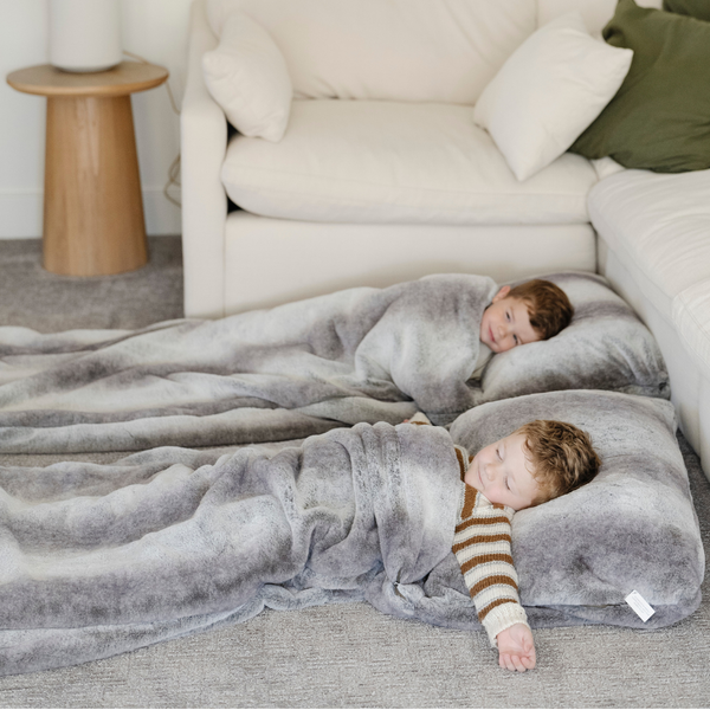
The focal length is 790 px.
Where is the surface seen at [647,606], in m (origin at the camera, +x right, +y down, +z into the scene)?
(0.47, 0.40, 1.27)

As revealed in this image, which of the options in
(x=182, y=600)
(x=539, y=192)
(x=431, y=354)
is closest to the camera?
(x=182, y=600)

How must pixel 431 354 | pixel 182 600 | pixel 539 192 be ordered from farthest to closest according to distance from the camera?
pixel 539 192
pixel 431 354
pixel 182 600

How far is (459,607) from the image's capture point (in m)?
1.32

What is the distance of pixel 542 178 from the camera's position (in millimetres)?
2156

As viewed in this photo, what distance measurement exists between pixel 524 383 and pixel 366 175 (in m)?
0.70

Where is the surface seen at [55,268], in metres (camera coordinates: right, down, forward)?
(-0.99, -0.29, 2.61)

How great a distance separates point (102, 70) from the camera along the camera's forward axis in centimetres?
248

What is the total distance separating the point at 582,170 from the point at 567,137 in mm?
115

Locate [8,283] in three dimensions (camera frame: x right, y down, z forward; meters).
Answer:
(-1.11, -0.23, 2.54)

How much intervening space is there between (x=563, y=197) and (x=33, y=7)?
1880 millimetres

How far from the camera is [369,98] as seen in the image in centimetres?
253

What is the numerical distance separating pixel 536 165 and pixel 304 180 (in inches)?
24.5

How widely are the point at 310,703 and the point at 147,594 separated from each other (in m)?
0.31

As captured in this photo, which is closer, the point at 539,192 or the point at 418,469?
the point at 418,469

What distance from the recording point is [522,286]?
6.27 ft

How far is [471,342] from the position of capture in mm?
1827

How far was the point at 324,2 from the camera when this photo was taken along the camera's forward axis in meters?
2.46

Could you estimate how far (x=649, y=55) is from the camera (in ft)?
7.11

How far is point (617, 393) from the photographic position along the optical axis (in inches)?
64.1

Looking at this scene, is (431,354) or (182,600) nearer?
(182,600)

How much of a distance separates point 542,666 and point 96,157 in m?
1.99

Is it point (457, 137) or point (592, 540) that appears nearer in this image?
point (592, 540)
